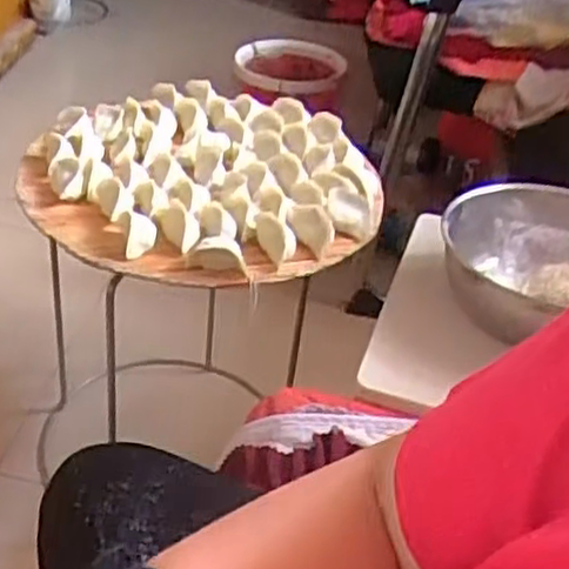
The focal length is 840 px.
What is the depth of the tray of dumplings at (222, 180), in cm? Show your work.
Edge pixels: (29, 148), (382, 210)
Real span ≈ 41.2 cm
Span in the image = √((382 - 29)² + (210 - 148)²) = 358 px
Depth = focal length × real span / span in the image = 840 × 41.2 / 358 = 96.7 cm
